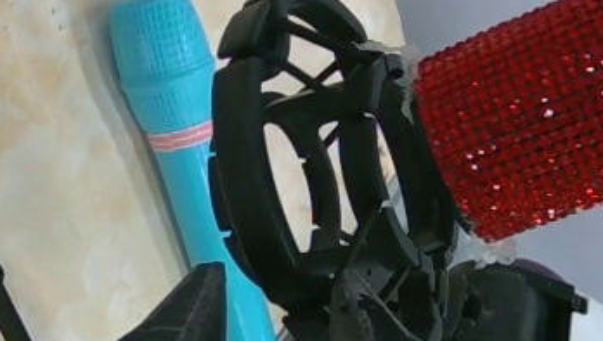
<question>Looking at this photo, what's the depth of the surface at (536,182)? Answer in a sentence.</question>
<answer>It's about 13.3 cm away.</answer>
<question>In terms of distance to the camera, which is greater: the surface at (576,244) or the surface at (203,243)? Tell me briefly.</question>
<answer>Looks like the surface at (576,244).</answer>
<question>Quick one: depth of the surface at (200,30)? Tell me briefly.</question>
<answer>Roughly 34.8 cm from the viewpoint.</answer>
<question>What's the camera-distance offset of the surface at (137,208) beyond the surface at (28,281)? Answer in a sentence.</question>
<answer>The surface at (137,208) sits 5.8 cm further back.</answer>
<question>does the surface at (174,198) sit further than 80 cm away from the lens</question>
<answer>No.</answer>
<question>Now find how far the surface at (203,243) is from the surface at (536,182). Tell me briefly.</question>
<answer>Somewhere around 25.8 cm.</answer>
